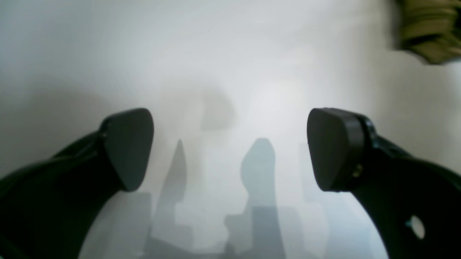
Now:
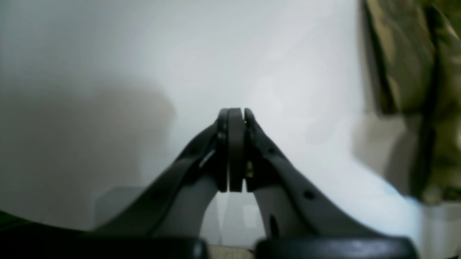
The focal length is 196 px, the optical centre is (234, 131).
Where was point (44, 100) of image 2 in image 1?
out of view
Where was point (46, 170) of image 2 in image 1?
out of view
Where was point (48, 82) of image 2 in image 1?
out of view
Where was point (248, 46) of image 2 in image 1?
[202, 88]
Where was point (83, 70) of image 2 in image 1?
[17, 122]
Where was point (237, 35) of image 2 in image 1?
[190, 77]
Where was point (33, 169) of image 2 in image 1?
out of view
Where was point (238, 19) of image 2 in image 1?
[190, 59]
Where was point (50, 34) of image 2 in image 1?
out of view
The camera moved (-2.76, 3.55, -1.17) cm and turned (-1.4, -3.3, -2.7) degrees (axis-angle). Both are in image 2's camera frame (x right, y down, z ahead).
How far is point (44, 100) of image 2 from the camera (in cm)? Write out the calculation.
Match in image 1: out of view, so can't triangulate
Depth by eye: about 16.9 cm
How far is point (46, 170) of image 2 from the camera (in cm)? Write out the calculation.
Match in image 1: out of view, so can't triangulate
Depth by eye: about 16.3 cm
